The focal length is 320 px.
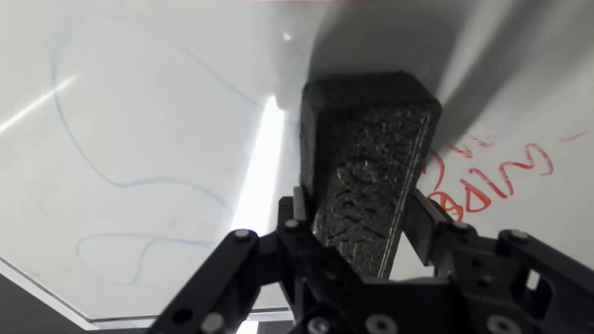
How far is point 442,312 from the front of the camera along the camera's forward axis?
83 mm

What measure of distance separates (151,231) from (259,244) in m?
0.132

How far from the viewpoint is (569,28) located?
120mm

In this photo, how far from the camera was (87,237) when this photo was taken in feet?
0.753

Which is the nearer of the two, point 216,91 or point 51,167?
point 216,91

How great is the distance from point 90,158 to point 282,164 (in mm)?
108

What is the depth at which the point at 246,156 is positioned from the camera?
17.0 cm

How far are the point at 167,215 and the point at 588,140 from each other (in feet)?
0.764

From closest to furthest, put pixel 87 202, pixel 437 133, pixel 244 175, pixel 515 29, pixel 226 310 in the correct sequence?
pixel 226 310 < pixel 515 29 < pixel 437 133 < pixel 244 175 < pixel 87 202

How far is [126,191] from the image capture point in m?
0.195

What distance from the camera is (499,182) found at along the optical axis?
0.561 feet

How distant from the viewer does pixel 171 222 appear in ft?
0.695

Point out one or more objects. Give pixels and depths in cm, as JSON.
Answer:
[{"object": "black eraser", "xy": [366, 160], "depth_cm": 12.9}]

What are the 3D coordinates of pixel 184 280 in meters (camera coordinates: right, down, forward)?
(-0.089, 0.093, 0.261)

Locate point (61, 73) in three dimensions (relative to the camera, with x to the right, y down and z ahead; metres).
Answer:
(-0.106, -0.043, 0.146)

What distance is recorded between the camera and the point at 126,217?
211 millimetres

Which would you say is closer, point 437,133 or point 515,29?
point 515,29

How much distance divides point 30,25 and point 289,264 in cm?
14.5
